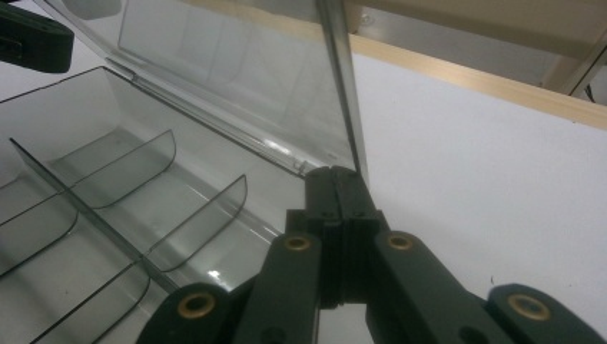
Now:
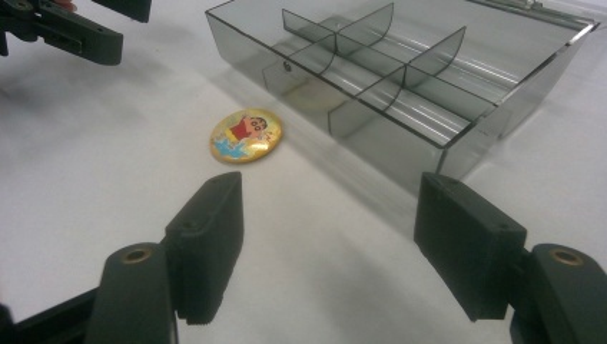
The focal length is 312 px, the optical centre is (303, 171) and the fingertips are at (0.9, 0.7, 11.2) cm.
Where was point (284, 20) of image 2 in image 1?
[18, 150]
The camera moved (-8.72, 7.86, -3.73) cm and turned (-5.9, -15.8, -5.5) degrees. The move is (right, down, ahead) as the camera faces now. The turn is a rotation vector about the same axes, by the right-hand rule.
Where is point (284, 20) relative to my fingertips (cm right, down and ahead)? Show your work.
In image 1: (18, 150)
Lens distortion: small
Without the rotation = (18, 150) rotated by (5.9, 15.8, 5.5) degrees = (148, 105)
Parallax in x = 148 - 284 = -136 px
Pixels from centre = 148 - 303 = -155 px
Depth = (focal length × move right - pixels from centre × move ahead) / parallax = (312 × (-8.72) - (-155) × (-3.73)) / (-136) = (-2720.64 - 578.15) / (-136) = -3298.79 / (-136) = 24.3 cm
Right of the camera = (x - centre x) × depth / focal length = (284 - 303) × 24.3 / 312 = -1.5 cm
Down from the camera = (y - centre y) × depth / focal length = (20 - 171) × 24.3 / 312 = -11.8 cm
From the fingertips = (right, down, depth) - fingertips = (-1.5, -11.8, 24.3) - (0.9, 0.7, 11.2) = (-2.4, -12.5, 13.1) cm
Between the fingers? no
